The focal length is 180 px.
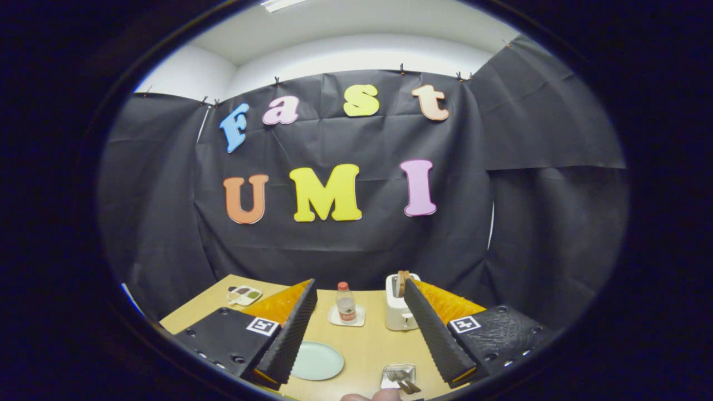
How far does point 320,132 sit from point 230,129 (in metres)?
0.669

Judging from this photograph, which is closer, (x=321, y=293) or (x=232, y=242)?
(x=321, y=293)

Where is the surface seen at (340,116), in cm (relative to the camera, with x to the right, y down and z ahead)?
(-11.4, -52.4, 83.1)

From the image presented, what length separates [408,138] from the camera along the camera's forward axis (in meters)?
0.821

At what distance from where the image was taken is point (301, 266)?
2.836ft

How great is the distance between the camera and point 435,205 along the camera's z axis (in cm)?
82.9

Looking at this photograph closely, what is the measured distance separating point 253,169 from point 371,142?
0.670 metres

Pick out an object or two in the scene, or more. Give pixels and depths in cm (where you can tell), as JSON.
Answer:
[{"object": "wire holder", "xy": [399, 376]}, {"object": "coaster", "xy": [359, 319], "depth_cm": 52.2}]

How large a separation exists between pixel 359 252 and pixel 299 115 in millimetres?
893

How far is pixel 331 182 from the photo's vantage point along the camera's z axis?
2.804 feet

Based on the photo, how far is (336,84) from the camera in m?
0.812

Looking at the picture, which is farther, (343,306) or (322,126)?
(322,126)

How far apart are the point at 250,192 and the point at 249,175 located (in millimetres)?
113

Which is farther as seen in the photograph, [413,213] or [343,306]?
[413,213]

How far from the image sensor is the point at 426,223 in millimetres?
841

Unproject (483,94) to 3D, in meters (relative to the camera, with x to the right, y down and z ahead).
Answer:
(0.657, -0.678, 0.599)

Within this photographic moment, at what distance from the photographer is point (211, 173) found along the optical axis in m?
0.855

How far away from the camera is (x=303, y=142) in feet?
2.747
